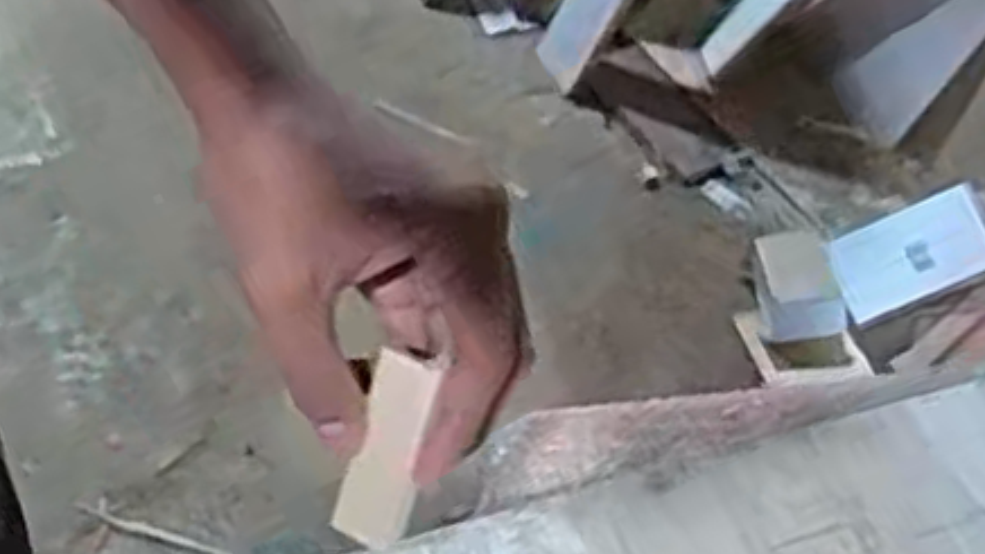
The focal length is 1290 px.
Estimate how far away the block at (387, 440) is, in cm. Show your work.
Edges: (414, 355), (365, 548)
True size ~ 6.5 cm
Apparent size = sqrt((414 - 365)**2 + (548 - 355)**2) = 199 px
Distance from the camera = focal length * true size / apparent size = 1290 * 6.5 / 199 = 42.1 cm
